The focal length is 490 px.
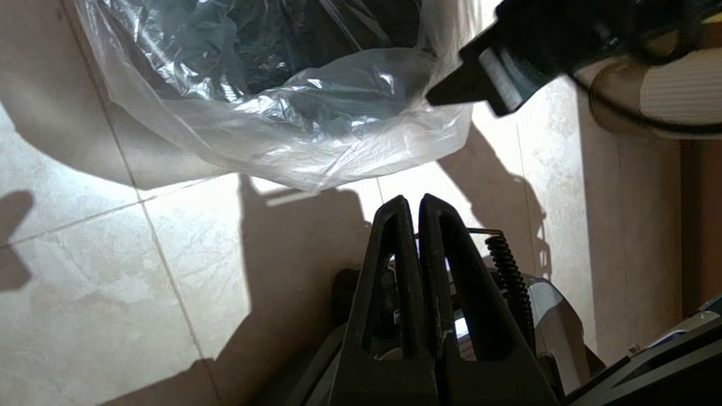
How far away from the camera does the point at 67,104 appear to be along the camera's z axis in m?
0.501

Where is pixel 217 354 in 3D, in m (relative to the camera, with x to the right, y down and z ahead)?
(-0.178, 0.190, 0.606)

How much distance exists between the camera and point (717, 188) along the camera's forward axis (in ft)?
3.701

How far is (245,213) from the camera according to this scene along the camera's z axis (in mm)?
611

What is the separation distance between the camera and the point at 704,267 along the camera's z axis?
119.4 centimetres

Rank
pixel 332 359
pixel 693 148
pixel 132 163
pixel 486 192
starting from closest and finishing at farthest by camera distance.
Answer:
1. pixel 332 359
2. pixel 132 163
3. pixel 486 192
4. pixel 693 148

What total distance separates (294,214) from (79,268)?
25.1 cm

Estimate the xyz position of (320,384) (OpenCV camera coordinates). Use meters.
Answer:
(-0.037, 0.169, 0.449)

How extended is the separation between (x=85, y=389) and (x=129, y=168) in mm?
247

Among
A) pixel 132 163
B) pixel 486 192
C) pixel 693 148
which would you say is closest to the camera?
pixel 132 163

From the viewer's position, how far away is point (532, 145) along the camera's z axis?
0.885m

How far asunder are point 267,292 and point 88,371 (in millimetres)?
217

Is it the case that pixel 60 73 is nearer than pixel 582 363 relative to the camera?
Yes

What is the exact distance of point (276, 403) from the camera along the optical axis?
525 millimetres

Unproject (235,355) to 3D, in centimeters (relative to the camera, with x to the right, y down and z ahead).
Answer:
(-16.0, 19.5, 61.9)

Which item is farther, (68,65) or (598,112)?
(598,112)

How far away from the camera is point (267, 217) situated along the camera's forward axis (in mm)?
626

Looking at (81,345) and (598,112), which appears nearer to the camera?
(81,345)

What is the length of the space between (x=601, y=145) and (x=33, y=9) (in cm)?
95.2

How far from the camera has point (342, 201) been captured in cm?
68.4

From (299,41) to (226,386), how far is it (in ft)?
1.421

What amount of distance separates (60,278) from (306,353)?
0.961 ft

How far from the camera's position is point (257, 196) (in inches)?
24.32
